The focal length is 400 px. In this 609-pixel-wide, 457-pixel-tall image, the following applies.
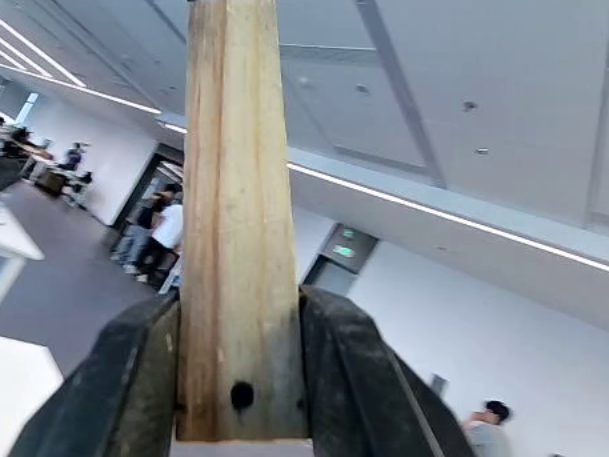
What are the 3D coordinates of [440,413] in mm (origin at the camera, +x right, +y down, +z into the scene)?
(19, 27, 59)

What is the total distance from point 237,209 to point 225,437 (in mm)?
51

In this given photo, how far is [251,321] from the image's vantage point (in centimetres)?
8.8

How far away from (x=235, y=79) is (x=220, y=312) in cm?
6.4

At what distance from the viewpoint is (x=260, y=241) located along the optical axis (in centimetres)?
9.5

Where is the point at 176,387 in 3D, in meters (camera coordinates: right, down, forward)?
(-0.027, 0.034, 0.081)

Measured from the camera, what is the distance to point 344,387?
0.206 ft

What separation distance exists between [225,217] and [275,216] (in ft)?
0.040

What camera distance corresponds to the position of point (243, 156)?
4.11 inches

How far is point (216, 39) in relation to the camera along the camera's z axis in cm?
11.6

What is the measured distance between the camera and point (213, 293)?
0.090 meters

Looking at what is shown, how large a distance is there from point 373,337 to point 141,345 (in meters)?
0.040

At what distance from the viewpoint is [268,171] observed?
104mm

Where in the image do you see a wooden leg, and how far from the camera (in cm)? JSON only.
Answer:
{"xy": [231, 156], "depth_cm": 10.4}

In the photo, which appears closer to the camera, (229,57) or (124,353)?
(124,353)

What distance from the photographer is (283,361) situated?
86mm
